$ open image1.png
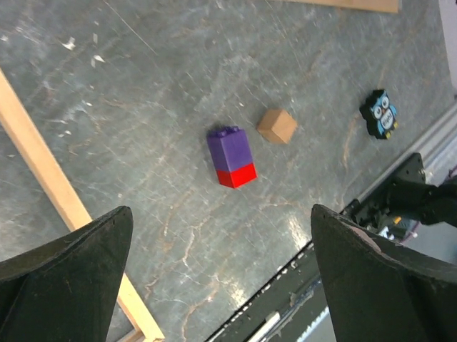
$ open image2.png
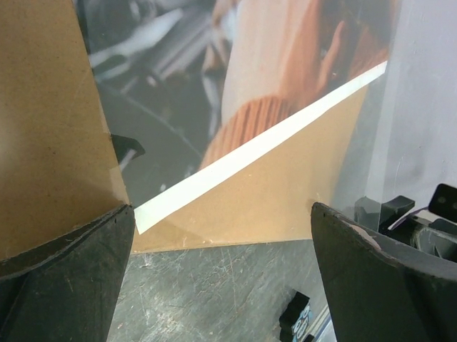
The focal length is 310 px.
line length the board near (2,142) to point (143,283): 112 millimeters
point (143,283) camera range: 181 millimeters
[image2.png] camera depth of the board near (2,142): 105 millimeters
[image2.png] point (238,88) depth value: 193 millimeters
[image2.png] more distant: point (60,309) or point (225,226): point (225,226)
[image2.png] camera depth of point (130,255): 168 millimeters
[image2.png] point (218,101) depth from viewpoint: 182 millimeters
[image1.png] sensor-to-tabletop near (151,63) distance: 301 millimeters
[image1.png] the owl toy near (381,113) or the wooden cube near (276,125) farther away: the owl toy
